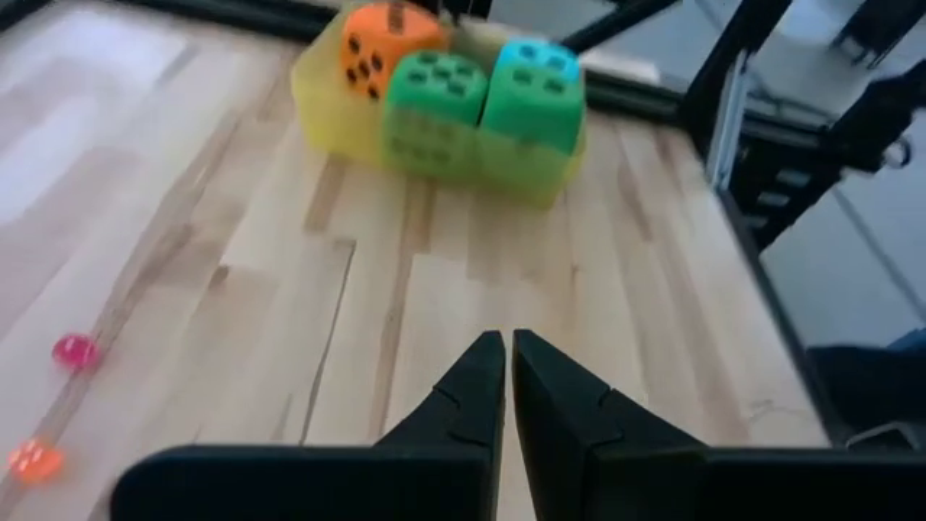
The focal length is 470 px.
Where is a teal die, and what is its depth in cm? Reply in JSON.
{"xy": [525, 51], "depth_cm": 46.0}
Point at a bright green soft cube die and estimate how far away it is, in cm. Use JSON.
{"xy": [439, 84], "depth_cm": 38.0}
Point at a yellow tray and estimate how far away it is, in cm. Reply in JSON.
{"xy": [525, 168], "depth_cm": 40.1}
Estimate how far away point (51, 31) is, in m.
0.448
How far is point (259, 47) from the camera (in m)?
0.510
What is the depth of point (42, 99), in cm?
38.8
